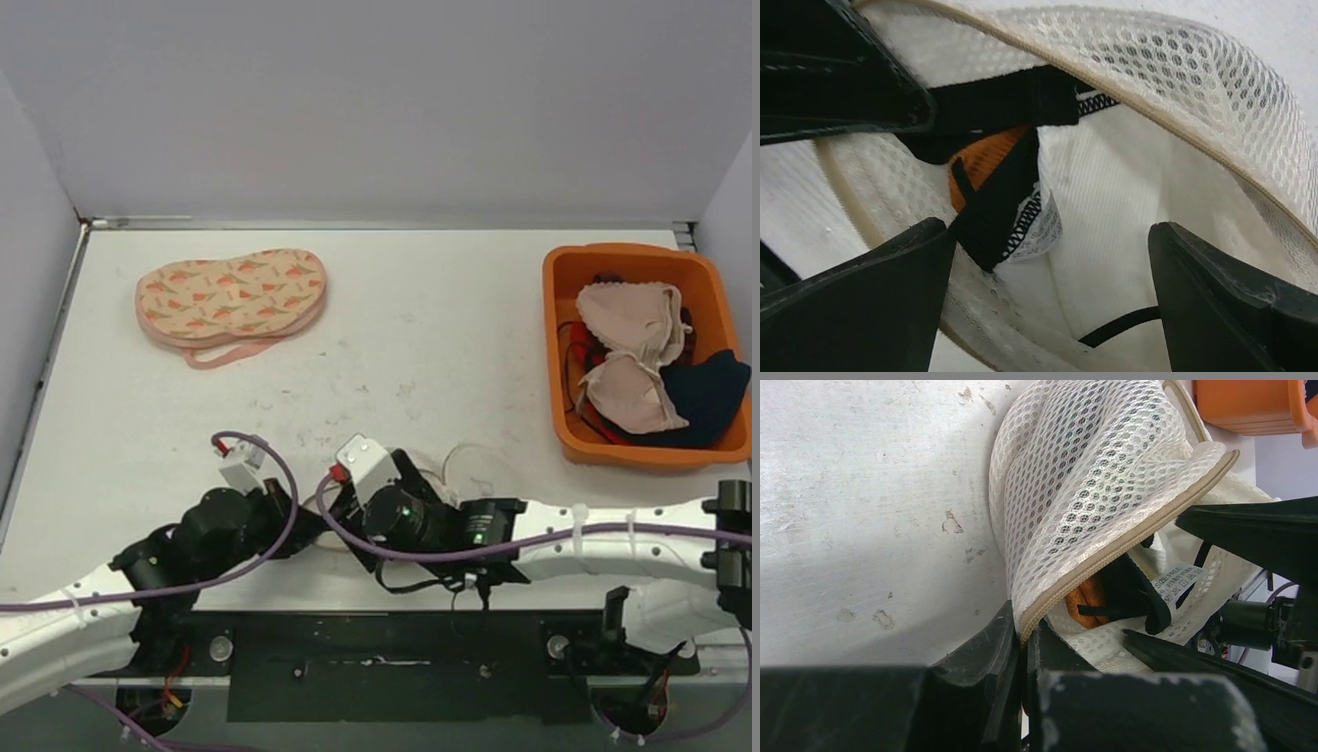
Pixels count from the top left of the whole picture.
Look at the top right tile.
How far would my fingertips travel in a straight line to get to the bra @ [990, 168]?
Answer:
1.3 inches
